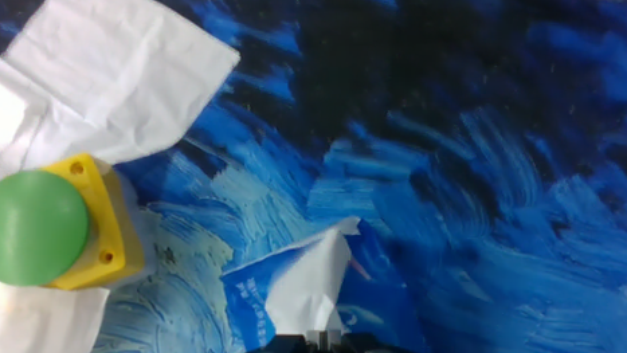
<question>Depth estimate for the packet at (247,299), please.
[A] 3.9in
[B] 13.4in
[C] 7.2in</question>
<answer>[B]</answer>
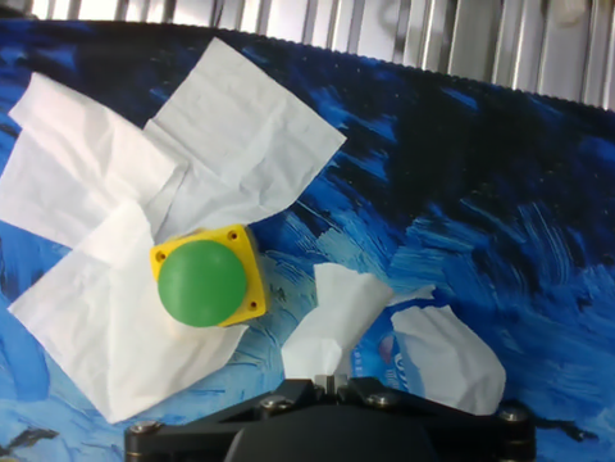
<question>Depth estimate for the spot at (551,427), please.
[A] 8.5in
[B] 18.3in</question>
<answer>[B]</answer>
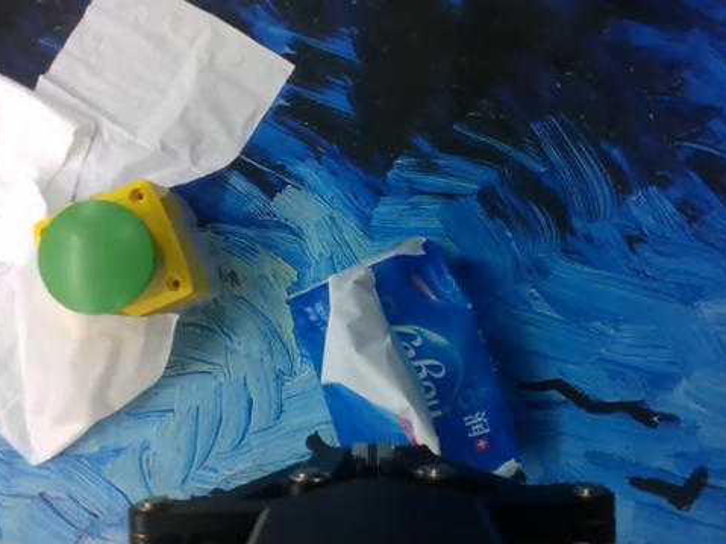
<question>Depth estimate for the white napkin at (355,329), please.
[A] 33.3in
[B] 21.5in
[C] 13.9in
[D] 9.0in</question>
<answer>[C]</answer>
